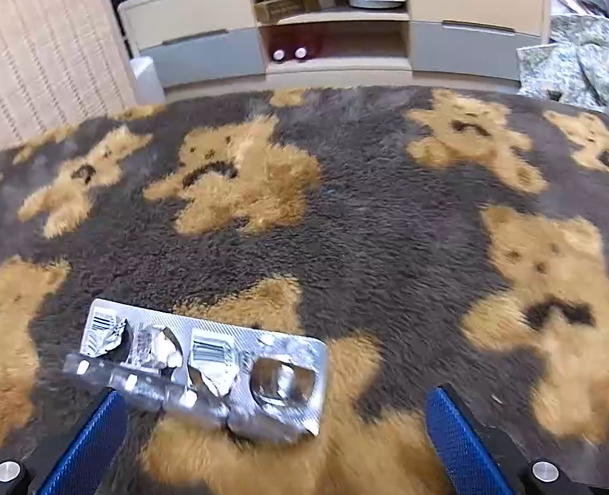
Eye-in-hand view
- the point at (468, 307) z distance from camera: 5.9 inches
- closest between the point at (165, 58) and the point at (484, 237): The point at (484, 237)
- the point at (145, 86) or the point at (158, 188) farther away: The point at (145, 86)
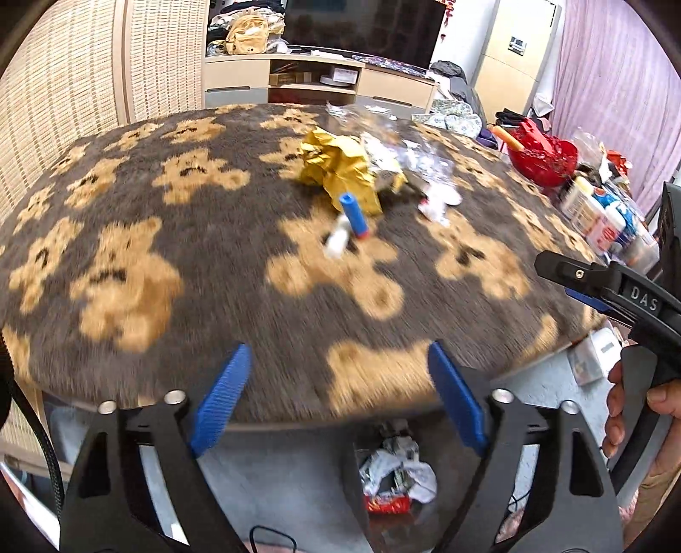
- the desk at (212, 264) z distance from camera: 6.9 inches
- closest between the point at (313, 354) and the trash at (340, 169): The point at (313, 354)
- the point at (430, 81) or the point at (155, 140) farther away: The point at (430, 81)
